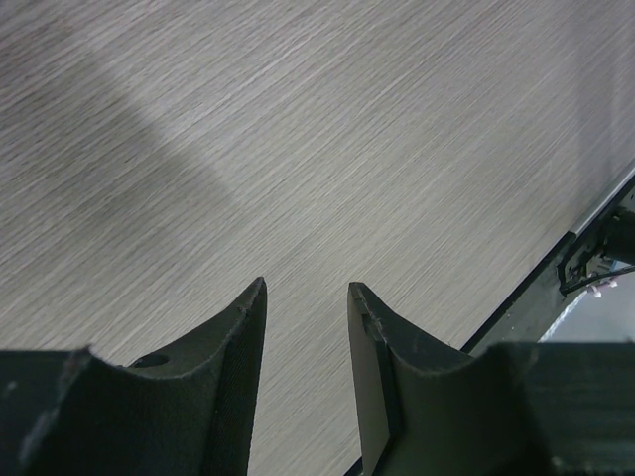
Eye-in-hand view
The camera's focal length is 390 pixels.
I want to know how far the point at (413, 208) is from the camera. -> 29.1cm
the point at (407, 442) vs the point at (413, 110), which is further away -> the point at (413, 110)
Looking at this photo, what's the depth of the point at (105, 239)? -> 18.2cm
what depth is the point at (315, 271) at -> 25.8cm
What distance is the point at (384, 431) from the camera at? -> 7.5cm
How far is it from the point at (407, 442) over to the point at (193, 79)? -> 17.4cm
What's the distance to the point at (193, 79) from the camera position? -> 18.0cm
